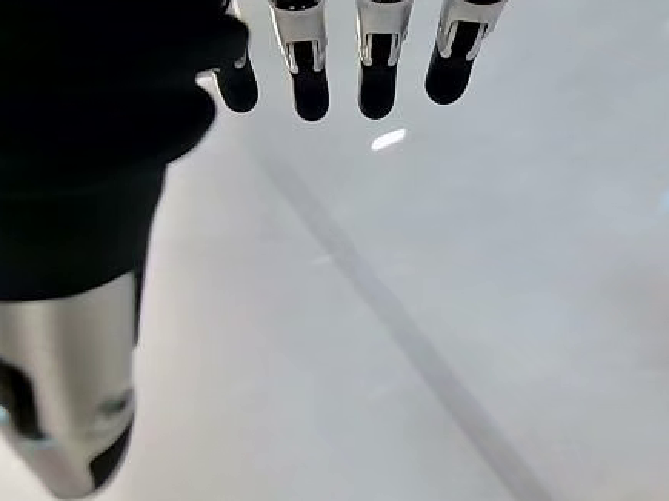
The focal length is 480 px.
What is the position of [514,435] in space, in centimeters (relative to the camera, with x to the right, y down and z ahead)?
(19.6, 20.1, 54.3)

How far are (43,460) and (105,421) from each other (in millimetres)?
14

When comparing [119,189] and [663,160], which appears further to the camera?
[663,160]

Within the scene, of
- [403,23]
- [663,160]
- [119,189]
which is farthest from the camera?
[663,160]

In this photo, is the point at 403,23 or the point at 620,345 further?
the point at 620,345

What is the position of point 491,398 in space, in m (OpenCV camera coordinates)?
(0.172, 0.162, 0.545)

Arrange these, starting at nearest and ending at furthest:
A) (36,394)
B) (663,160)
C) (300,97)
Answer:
(36,394) < (300,97) < (663,160)

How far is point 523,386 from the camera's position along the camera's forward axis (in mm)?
532

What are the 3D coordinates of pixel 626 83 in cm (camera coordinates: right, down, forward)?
(26.7, -15.3, 44.1)

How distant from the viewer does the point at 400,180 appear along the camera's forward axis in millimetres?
568

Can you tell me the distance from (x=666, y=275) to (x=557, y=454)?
0.219 meters

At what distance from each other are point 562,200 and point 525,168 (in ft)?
0.165

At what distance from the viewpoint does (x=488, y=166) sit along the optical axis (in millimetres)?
530

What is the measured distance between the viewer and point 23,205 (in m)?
0.048

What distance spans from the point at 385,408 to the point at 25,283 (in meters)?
0.536

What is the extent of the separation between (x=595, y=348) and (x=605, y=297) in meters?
0.052

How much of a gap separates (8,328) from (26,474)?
61.6 cm

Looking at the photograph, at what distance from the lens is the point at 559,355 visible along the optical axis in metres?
0.510

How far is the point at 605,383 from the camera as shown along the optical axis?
1.579 ft

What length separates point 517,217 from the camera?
0.519 m

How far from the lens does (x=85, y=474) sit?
96mm

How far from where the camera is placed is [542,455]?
53.2 cm

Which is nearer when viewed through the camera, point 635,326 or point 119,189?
point 119,189
